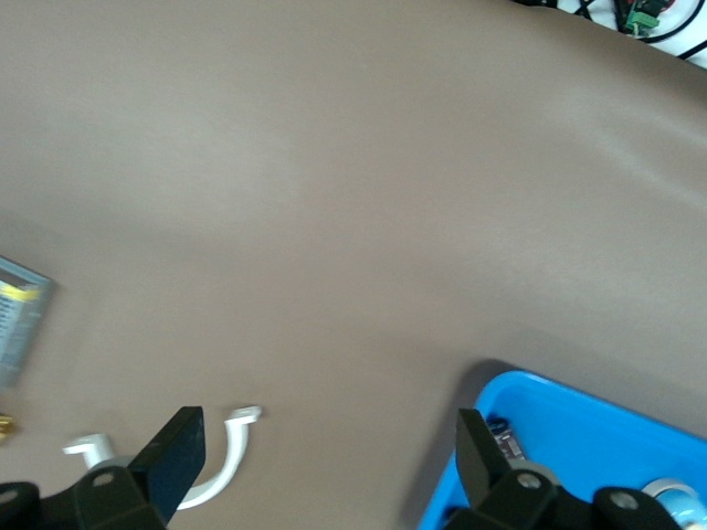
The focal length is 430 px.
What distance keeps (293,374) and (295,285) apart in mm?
96

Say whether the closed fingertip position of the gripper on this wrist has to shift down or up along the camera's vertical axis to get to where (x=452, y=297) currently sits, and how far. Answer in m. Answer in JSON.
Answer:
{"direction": "up", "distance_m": 0.033}

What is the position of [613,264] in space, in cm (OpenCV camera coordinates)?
(26.7, -0.6, 44.3)

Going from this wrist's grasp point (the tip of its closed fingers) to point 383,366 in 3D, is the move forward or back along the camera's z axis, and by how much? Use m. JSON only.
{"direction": "forward", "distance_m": 0.290}

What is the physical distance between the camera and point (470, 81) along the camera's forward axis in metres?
0.419

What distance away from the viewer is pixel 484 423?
0.136 metres

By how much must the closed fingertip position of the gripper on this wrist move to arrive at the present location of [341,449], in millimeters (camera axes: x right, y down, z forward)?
(-6, 135, 302)

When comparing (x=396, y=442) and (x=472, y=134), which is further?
(x=396, y=442)

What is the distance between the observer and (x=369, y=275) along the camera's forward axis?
0.443 metres

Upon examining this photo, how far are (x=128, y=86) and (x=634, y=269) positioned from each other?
54.5cm

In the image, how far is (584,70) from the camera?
0.417 m

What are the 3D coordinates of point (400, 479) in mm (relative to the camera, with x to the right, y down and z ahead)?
(48, 233, 471)

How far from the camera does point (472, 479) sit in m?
0.128

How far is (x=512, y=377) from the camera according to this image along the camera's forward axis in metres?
0.423

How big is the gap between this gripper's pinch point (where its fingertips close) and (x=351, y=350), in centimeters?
28.9

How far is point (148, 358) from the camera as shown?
17.78 inches

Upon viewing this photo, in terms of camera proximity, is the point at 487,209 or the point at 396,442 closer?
the point at 487,209

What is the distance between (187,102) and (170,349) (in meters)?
0.253

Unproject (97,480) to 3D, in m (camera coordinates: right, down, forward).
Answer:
(-0.063, 0.051, 0.103)

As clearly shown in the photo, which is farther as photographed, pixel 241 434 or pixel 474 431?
pixel 241 434

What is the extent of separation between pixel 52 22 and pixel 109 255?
228mm

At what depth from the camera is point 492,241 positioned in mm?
439

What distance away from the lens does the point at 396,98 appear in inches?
16.56

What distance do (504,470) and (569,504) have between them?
17 millimetres

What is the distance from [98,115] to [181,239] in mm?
144
